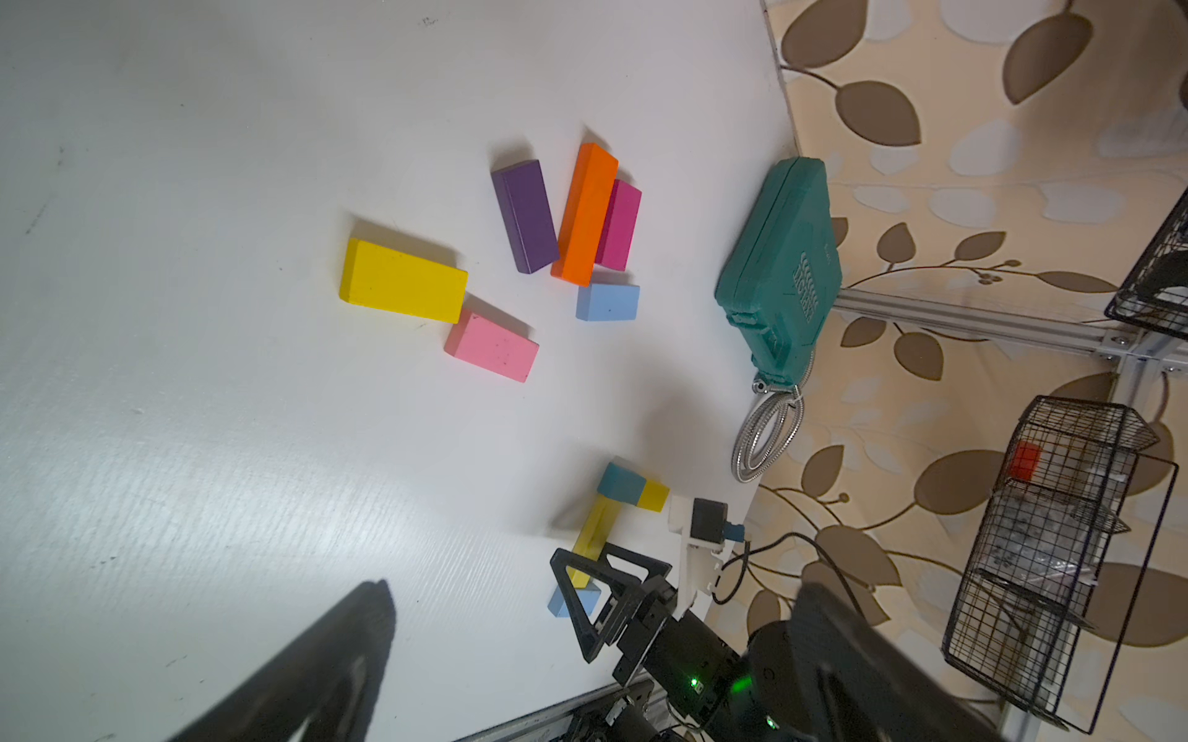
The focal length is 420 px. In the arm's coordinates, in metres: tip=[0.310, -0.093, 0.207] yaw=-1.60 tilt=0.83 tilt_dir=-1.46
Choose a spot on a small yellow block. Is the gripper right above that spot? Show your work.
Small yellow block: at (393, 282)
Going straight down, the gripper lands at: (324, 378)
Gap right in the image ≈ 0.036 m
Gap up in the image ≈ 0.044 m
Image right, in the arm's axes = (cos(yaw), sin(yaw)) = (cos(-1.60), sin(-1.60)) = (-0.029, -1.000)
Image up, in the arm's axes = (-sin(yaw), cos(yaw)) = (1.000, -0.029)
Move = gap right × image right + gap up × image up = 0.036 × (-0.029, -1.000) + 0.044 × (1.000, -0.029) = (0.043, -0.037) m
Target = tip + move = (0.310, -0.093) + (0.043, -0.037) = (0.353, -0.130) m
Distance to move = √(0.043² + (-0.037)²) = 0.057 m
Lined up (within 0.02 m)? 0.057 ≥ 0.02, so no
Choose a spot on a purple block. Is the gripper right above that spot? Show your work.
Purple block: at (521, 194)
Going straight down, the gripper lands at: (324, 378)
Gap right in the image ≈ 0.120 m
Gap up in the image ≈ 0.085 m
Image right, in the arm's axes = (cos(yaw), sin(yaw)) = (cos(-1.60), sin(-1.60)) = (-0.029, -1.000)
Image up, in the arm's axes = (-sin(yaw), cos(yaw)) = (1.000, -0.029)
Move = gap right × image right + gap up × image up = 0.120 × (-0.029, -1.000) + 0.085 × (1.000, -0.029) = (0.082, -0.122) m
Target = tip + move = (0.310, -0.093) + (0.082, -0.122) = (0.392, -0.215) m
Distance to move = √(0.082² + (-0.122)²) = 0.147 m
Lined up (within 0.02 m)? 0.147 ≥ 0.02, so no
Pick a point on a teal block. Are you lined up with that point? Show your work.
Teal block: at (620, 485)
Going straight down, the gripper lands at: (324, 378)
Gap right in the image ≈ 0.222 m
Gap up in the image ≈ -0.168 m
Image right, in the arm's axes = (cos(yaw), sin(yaw)) = (cos(-1.60), sin(-1.60)) = (-0.029, -1.000)
Image up, in the arm's axes = (-sin(yaw), cos(yaw)) = (1.000, -0.029)
Move = gap right × image right + gap up × image up = 0.222 × (-0.029, -1.000) + (-0.168) × (1.000, -0.029) = (-0.174, -0.217) m
Target = tip + move = (0.310, -0.093) + (-0.174, -0.217) = (0.136, -0.310) m
Distance to move = √((-0.174)² + (-0.217)²) = 0.278 m
Lined up (within 0.02 m)? 0.278 ≥ 0.02, so no
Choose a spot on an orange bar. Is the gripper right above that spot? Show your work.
Orange bar: at (596, 171)
Going straight down, the gripper lands at: (324, 378)
Gap right in the image ≈ 0.182 m
Gap up in the image ≈ 0.099 m
Image right, in the arm's axes = (cos(yaw), sin(yaw)) = (cos(-1.60), sin(-1.60)) = (-0.029, -1.000)
Image up, in the arm's axes = (-sin(yaw), cos(yaw)) = (1.000, -0.029)
Move = gap right × image right + gap up × image up = 0.182 × (-0.029, -1.000) + 0.099 × (1.000, -0.029) = (0.094, -0.185) m
Target = tip + move = (0.310, -0.093) + (0.094, -0.185) = (0.404, -0.278) m
Distance to move = √(0.094² + (-0.185)²) = 0.208 m
Lined up (within 0.02 m)? 0.208 ≥ 0.02, so no
